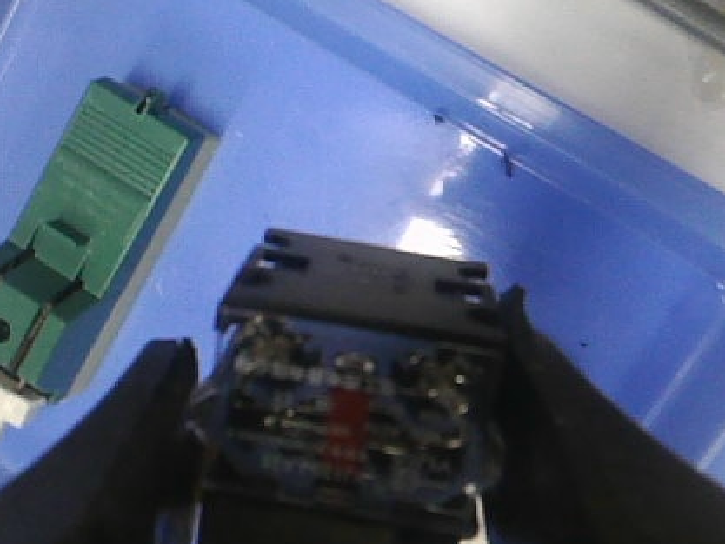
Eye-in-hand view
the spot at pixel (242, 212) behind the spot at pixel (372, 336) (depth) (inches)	8.4
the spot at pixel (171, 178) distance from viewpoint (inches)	11.7
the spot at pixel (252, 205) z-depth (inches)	12.5
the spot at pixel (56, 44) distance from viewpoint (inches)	12.8
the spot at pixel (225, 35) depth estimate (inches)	12.1
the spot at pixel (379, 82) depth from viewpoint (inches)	11.7
